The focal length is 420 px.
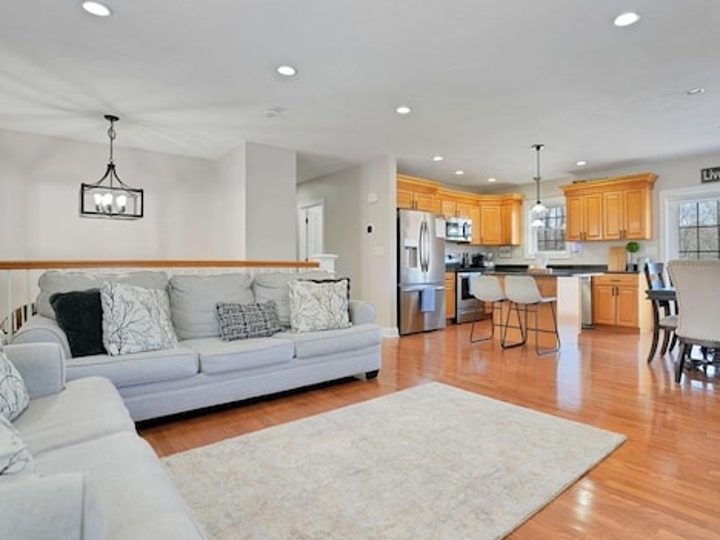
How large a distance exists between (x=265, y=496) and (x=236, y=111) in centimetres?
354

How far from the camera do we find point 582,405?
2.89 m

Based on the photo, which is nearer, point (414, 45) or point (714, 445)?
point (714, 445)

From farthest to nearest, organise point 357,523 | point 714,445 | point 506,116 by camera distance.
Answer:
point 506,116, point 714,445, point 357,523

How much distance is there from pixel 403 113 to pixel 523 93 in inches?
46.1

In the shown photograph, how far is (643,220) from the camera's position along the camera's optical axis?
229 inches

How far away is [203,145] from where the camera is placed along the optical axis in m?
5.57

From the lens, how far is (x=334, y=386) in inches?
144

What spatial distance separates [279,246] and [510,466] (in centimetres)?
421

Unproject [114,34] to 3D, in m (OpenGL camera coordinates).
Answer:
(-1.57, 1.53, -2.92)

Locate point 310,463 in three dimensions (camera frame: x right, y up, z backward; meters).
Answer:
(-0.24, -0.99, -2.24)

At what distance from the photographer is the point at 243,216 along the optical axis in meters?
5.43

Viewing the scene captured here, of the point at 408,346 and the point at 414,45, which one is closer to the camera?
the point at 414,45

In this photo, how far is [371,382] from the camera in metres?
3.74

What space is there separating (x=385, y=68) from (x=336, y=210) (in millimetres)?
3860

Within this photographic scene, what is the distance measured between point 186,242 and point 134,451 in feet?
17.0

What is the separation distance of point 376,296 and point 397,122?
262 centimetres

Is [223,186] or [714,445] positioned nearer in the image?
[714,445]

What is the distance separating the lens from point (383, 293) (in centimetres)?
608

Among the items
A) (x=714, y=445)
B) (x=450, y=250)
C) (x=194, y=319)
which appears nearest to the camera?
(x=714, y=445)

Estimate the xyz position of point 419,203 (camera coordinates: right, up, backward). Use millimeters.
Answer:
(987, 1072, -6764)

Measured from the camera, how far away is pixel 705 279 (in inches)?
120

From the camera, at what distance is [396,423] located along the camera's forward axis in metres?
2.71
